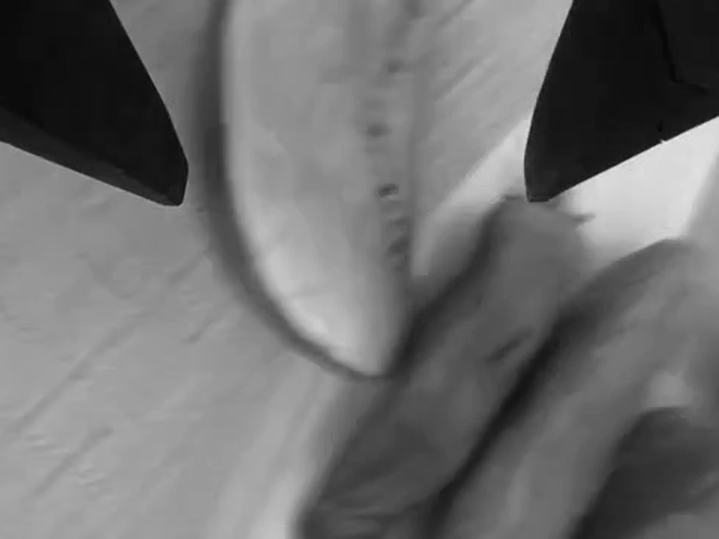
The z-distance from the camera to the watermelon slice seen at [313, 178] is 12 centimetres.
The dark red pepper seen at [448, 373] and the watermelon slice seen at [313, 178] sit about 6 centimetres from each other.
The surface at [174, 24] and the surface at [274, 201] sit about 8 centimetres from each other.
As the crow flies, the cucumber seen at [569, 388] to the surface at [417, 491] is 5 centimetres.
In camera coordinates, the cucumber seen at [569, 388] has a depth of 14 centimetres.
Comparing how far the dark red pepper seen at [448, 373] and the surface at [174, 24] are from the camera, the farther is the surface at [174, 24].
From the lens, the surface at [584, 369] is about 14 centimetres away.
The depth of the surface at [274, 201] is 11 centimetres.
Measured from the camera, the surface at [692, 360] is 17 centimetres away.
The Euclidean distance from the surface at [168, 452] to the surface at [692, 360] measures 18 centimetres.
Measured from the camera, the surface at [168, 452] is 15 centimetres away.
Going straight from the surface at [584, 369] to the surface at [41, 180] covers 16 centimetres.
